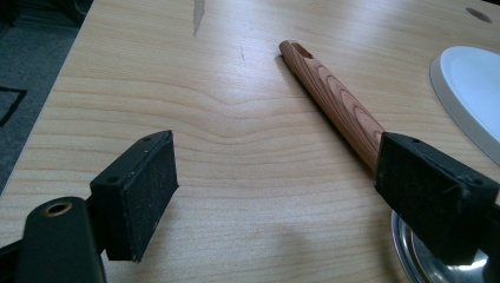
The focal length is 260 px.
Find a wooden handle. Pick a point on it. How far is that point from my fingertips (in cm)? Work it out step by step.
Where the fingertips would meet: at (272, 158), depth ~ 11.4 cm
Wooden handle: at (356, 124), depth ~ 14.7 cm
Ahead = object depth - fingertip depth = 14.7 - 11.4 = 3.3 cm
Right of the fingertips ~ 5.2 cm
Down from the fingertips ~ -1.7 cm
Total distance = sqrt(ahead**2 + right**2 + down**2) = sqrt(3.3**2 + 5.2**2 + (-1.7)**2) = 6.4 cm
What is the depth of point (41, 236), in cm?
5.2
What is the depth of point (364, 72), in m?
0.22
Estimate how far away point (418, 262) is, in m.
0.11
